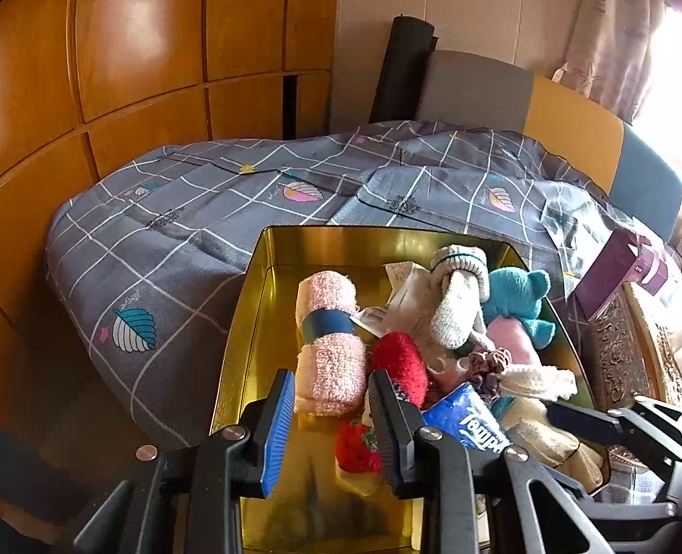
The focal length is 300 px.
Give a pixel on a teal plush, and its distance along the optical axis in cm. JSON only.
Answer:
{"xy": [520, 299], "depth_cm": 21.9}

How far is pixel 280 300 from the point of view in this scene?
28.4 centimetres

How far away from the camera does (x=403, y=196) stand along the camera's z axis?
45.8 cm

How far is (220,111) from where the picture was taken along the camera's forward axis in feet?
2.534

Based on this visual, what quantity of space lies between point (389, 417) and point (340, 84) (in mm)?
1526

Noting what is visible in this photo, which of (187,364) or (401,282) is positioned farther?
(401,282)

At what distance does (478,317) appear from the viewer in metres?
0.209

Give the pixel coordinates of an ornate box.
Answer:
[625,347]

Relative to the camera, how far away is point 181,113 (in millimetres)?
647

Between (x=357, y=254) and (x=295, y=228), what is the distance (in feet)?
0.236

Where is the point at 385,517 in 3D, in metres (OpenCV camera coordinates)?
(0.031, 0.157, 0.144)

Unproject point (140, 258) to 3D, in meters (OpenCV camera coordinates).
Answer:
(-0.259, -0.028, 0.316)

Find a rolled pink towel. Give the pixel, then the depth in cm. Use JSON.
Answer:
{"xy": [328, 342], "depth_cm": 20.1}

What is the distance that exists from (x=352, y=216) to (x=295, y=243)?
0.432 feet

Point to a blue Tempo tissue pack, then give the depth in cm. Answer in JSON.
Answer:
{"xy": [472, 428], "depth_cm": 14.1}

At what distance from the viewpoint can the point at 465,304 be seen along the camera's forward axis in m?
0.200

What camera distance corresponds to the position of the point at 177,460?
62mm

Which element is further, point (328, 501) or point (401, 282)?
point (401, 282)

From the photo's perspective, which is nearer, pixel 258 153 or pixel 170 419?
pixel 170 419

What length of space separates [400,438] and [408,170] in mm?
472

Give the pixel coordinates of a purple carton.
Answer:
[615,270]

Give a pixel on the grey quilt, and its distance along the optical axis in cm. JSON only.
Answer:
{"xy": [170, 261], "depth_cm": 31.5}

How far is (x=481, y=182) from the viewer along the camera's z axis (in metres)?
0.486
